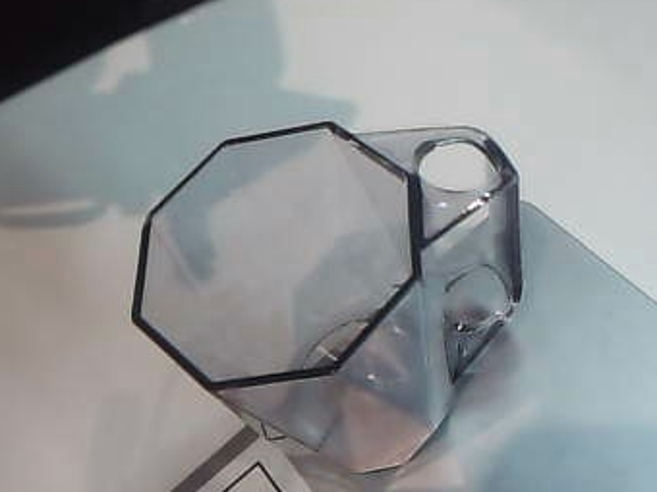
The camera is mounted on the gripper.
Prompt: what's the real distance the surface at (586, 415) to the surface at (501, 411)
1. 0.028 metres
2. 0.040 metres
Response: 1. 0.028 metres

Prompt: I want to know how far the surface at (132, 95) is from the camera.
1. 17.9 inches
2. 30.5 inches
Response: 1. 17.9 inches

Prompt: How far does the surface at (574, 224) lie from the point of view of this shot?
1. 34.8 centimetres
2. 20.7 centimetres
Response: 1. 34.8 centimetres

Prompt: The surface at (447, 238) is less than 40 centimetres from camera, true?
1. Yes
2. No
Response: 1. Yes

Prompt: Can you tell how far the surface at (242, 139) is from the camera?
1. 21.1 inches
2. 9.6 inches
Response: 2. 9.6 inches

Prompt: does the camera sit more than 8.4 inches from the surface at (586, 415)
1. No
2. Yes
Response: 2. Yes

